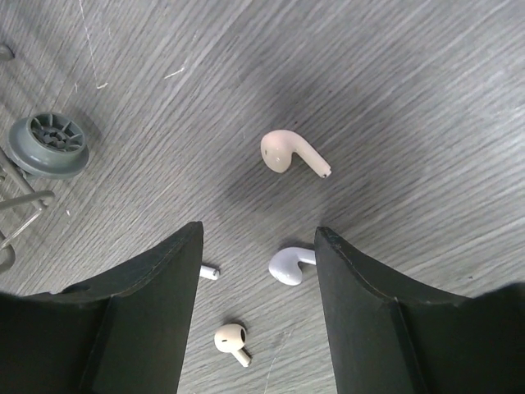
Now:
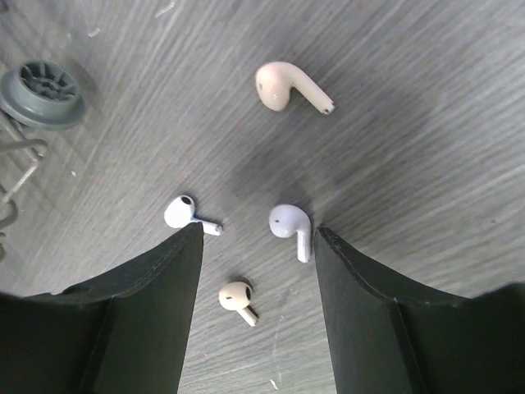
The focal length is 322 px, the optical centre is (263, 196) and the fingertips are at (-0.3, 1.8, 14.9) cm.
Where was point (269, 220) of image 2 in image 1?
[266, 267]
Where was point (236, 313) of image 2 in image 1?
[230, 354]
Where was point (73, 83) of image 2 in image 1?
[79, 133]
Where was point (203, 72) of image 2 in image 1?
[208, 130]
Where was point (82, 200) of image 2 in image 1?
[74, 238]
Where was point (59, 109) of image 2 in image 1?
[65, 159]
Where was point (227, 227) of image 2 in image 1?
[224, 272]
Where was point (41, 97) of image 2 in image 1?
[49, 148]
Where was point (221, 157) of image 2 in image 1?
[221, 207]
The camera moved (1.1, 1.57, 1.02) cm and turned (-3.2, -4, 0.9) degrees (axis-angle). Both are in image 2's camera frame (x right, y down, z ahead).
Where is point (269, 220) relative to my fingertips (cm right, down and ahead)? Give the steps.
In image 1: (266, 267)
Lens distortion: small
With the camera's turn undone = (266, 267) rotated by (3.2, 4, -0.9) degrees = (289, 248)
Shift in y = 248 - 220 = 28 px
Pixels from centre = 248 - 196 = 52 px
Depth = (focal length * move down - pixels from centre * move ahead) / shift = (322 * 1.57 - 52 * 1.02) / 28 = (505.54 - 53.04) / 28 = 452.5 / 28 = 16.2 cm
Right of the camera = (x - centre x) * depth / focal length = (269 - 263) * 16.2 / 322 = 0.3 cm
Down from the camera = (y - centre y) * depth / focal length = (220 - 196) * 16.2 / 322 = 1.2 cm
From the fingertips = (right, down, depth) - fingertips = (0.3, 1.2, 16.2) - (-0.3, 1.8, 14.9) = (0.6, -0.6, 1.3) cm
If I closed now, would that point be between the fingertips? maybe
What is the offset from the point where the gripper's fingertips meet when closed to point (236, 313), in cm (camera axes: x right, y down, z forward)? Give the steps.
In image 1: (230, 354)
Lens distortion: small
With the camera's turn undone = (230, 354) rotated by (3.2, 4, -0.9) degrees = (255, 332)
Shift in x = 255 - 236 = 19 px
Pixels from centre = 255 - 263 = -8 px
Depth = (focal length * move right - pixels from centre * move ahead) / shift = (322 * 1.1 - (-8) * 1.02) / 19 = (354.2 - (-8.16)) / 19 = 362.36 / 19 = 19.1 cm
Right of the camera = (x - centre x) * depth / focal length = (236 - 263) * 19.1 / 322 = -1.6 cm
Down from the camera = (y - centre y) * depth / focal length = (313 - 196) * 19.1 / 322 = 6.9 cm
From the fingertips = (right, down, depth) - fingertips = (-1.6, 6.9, 19.1) - (-0.3, 1.8, 14.9) = (-1.3, 5.1, 4.2) cm
If I closed now, would that point be between the fingertips? no
